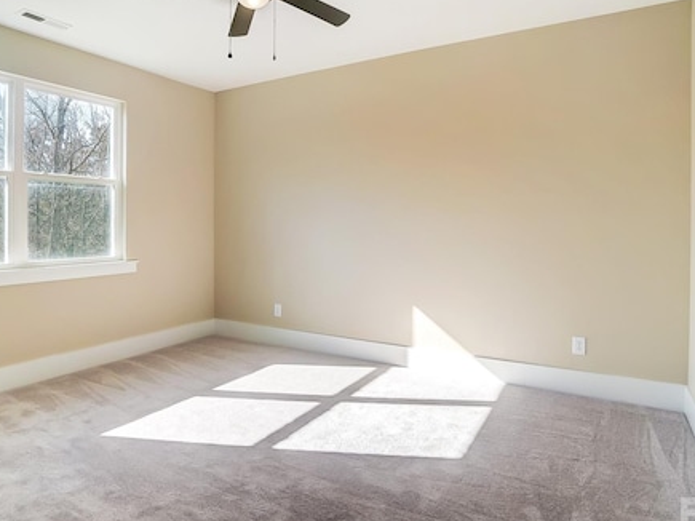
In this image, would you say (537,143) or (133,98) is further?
(133,98)

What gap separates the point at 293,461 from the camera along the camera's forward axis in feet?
8.02

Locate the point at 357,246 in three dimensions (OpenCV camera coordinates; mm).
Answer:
(85, -133, 4304)

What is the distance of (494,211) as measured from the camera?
362cm

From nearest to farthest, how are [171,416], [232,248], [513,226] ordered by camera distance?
[171,416] → [513,226] → [232,248]

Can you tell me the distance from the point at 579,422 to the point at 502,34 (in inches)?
112

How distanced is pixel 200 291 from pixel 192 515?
3329 millimetres

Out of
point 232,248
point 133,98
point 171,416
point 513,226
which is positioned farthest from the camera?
point 232,248

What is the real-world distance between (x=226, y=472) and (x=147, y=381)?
5.39ft

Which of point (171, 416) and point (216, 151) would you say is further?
point (216, 151)

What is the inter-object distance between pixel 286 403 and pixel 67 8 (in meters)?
3.13

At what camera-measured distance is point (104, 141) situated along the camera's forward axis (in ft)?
13.4

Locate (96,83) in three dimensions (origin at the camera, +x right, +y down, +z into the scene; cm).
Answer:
(-222, -156, 391)

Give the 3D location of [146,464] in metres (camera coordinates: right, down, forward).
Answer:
(-1.07, 1.07, 2.38)

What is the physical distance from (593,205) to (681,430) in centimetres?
151

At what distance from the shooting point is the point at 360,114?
4182mm

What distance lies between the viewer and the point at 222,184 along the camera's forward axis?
508 centimetres

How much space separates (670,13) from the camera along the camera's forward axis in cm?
299

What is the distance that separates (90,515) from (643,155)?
378 cm

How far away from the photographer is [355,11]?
3.11 m

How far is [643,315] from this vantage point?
3167 millimetres

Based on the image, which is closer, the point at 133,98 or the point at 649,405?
the point at 649,405

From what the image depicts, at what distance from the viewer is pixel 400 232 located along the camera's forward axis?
13.3 feet
